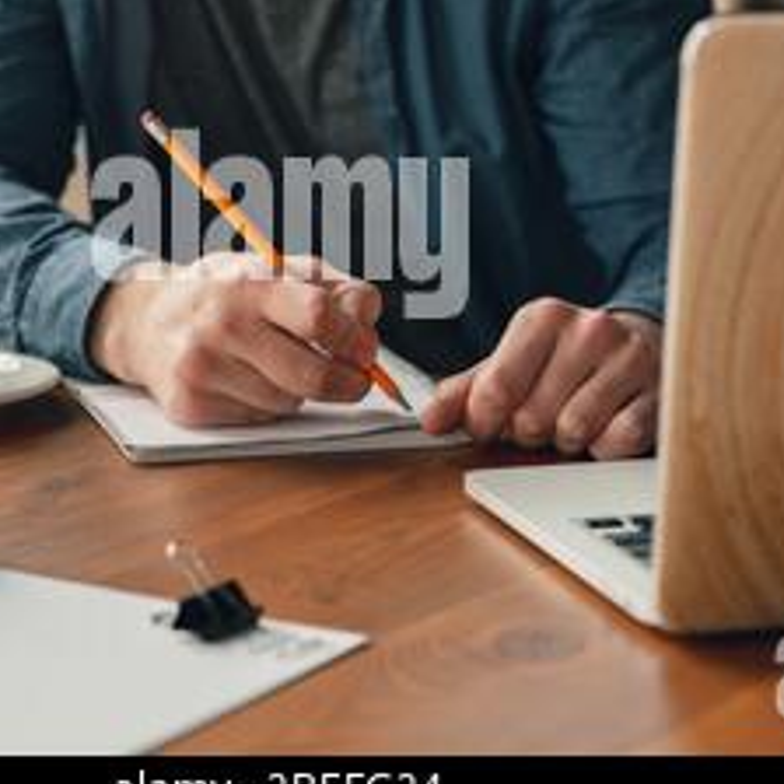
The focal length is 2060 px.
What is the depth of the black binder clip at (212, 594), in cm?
77.8
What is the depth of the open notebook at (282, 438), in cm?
105.9
